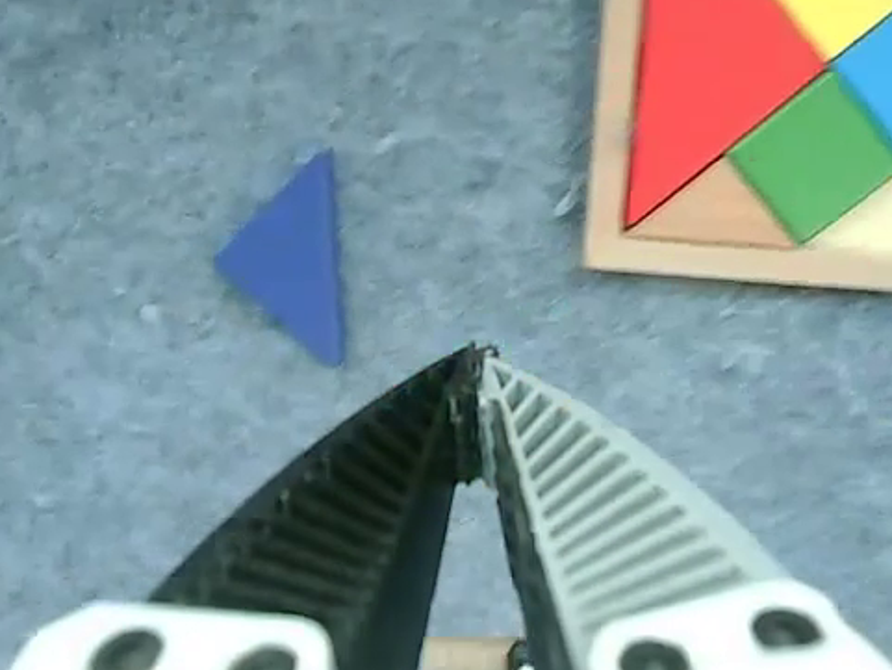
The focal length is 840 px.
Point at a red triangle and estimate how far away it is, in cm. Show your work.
Position in the image: (724, 54)
Edge pixels: (642, 42), (820, 58)
Size in the image = √((820 - 642)² + (58 - 42)²) = 179 px
True size ≈ 4.5 cm
Distance from the camera = focal length · true size / size in the image = 840 · 4.5 / 179 = 21.1 cm
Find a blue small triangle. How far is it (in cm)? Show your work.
Position in the image: (282, 258)
Edge pixels: (216, 266), (338, 257)
Size in the image = √((338 - 216)² + (266 - 257)²) = 122 px
True size ≈ 3.5 cm
Distance from the camera = focal length · true size / size in the image = 840 · 3.5 / 122 = 24.1 cm
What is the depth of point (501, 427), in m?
0.112
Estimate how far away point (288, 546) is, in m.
0.089
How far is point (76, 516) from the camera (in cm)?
26.6
